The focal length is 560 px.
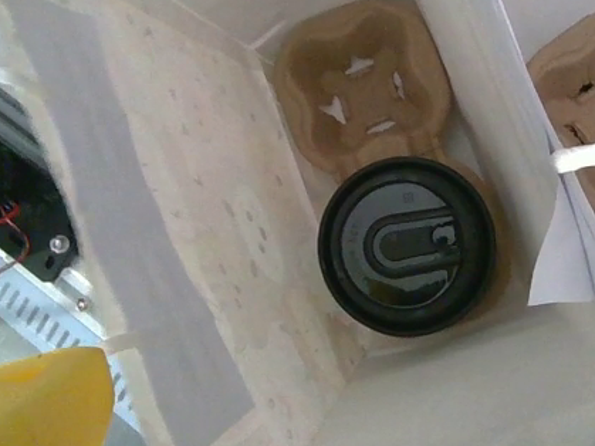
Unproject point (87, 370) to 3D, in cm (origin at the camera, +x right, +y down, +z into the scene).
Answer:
(-3.3, 2.3, 9.3)

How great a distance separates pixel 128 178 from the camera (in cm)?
18.3

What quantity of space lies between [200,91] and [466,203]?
0.136m

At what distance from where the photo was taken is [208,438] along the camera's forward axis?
172 millimetres

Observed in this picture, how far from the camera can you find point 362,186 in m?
0.275

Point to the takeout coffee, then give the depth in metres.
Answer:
(409,246), 0.265 metres

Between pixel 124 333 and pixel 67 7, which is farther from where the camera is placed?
pixel 67 7

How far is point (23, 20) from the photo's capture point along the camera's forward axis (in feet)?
0.525

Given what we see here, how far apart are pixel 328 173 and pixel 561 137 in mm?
145

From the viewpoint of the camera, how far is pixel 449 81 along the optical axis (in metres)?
0.337

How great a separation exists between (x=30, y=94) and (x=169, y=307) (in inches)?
2.87

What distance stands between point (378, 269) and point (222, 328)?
9.4 centimetres

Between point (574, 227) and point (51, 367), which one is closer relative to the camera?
point (51, 367)

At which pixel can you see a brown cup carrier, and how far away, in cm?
[364, 101], 37.9 cm

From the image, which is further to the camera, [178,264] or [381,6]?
[381,6]

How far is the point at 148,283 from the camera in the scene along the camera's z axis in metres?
0.174

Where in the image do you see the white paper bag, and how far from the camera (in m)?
(158, 263), 0.182 m

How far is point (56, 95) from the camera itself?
6.40 inches

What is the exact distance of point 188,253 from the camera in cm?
20.1

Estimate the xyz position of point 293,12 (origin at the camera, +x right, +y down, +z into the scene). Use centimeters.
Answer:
(-0.3, -12.7, 32.8)
